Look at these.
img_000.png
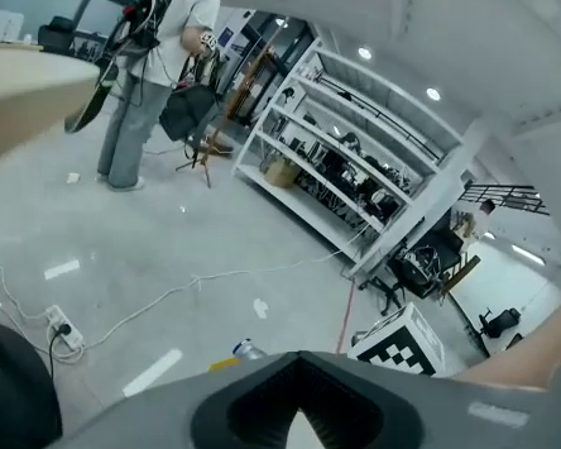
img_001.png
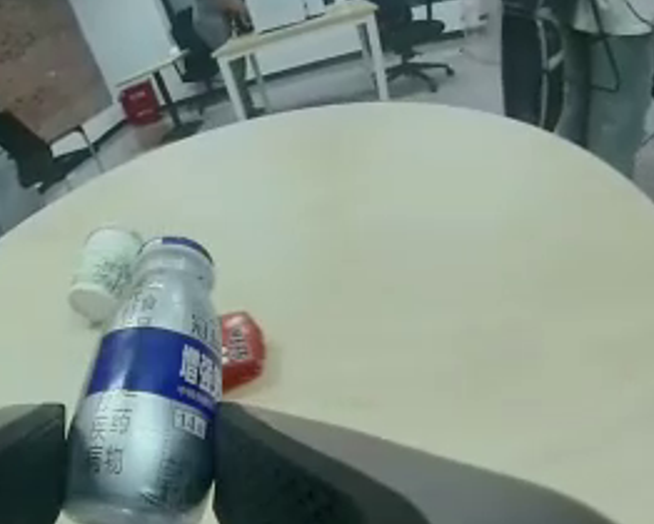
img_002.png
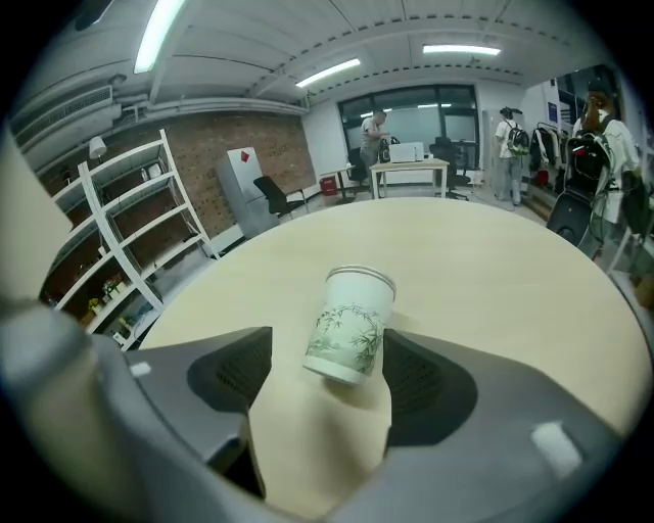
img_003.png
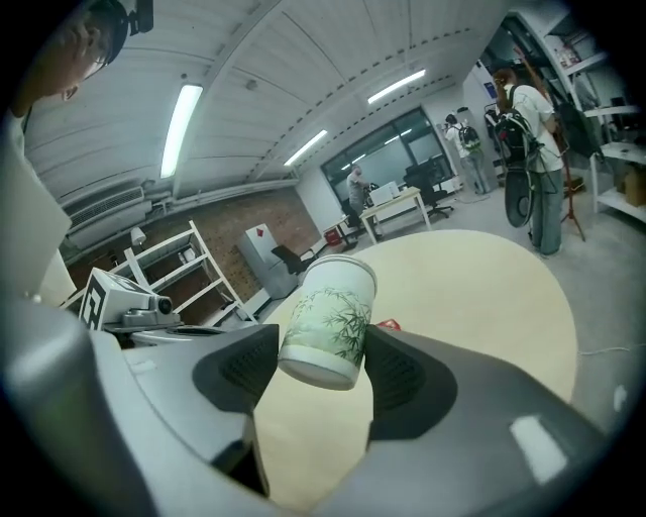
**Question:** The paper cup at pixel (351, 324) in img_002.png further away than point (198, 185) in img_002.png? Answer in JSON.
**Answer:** {"answer": false}

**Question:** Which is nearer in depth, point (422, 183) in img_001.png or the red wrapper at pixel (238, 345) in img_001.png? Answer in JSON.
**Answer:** {"answer": "red wrapper at pixel (238, 345) in img_001.png"}

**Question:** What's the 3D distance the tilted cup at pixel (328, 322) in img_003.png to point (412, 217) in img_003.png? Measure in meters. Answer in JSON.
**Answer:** {"answer_m": 4.17}

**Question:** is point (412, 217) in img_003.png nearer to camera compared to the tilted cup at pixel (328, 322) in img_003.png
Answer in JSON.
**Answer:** {"answer": false}

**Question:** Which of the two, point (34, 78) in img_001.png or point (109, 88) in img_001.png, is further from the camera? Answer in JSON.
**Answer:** {"answer": "point (109, 88) in img_001.png"}

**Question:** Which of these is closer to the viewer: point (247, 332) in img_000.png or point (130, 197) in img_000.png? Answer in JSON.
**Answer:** {"answer": "point (247, 332) in img_000.png"}

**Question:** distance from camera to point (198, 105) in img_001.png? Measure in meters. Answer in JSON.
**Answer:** {"answer_m": 4.23}

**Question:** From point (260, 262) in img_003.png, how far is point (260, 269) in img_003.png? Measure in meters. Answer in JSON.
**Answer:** {"answer_m": 0.19}

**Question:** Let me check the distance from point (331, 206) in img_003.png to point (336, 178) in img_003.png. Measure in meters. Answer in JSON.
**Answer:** {"answer_m": 1.00}

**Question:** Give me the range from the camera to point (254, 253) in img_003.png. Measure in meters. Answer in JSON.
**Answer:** {"answer_m": 2.87}

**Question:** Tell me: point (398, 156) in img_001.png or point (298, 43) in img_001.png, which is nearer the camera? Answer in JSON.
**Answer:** {"answer": "point (398, 156) in img_001.png"}

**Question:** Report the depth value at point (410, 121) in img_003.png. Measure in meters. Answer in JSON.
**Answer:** {"answer_m": 3.22}

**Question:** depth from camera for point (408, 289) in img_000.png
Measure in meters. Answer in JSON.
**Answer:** {"answer_m": 1.54}

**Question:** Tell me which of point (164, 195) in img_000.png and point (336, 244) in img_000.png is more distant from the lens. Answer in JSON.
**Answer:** {"answer": "point (336, 244) in img_000.png"}

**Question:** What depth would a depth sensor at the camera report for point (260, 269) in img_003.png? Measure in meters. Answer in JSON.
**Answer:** {"answer_m": 3.00}

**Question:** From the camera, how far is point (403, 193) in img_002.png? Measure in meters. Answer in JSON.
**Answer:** {"answer_m": 3.17}

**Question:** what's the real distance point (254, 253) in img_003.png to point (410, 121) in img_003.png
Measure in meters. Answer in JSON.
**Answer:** {"answer_m": 5.42}

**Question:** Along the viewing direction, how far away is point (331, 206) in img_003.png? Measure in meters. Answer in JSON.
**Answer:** {"answer_m": 5.22}

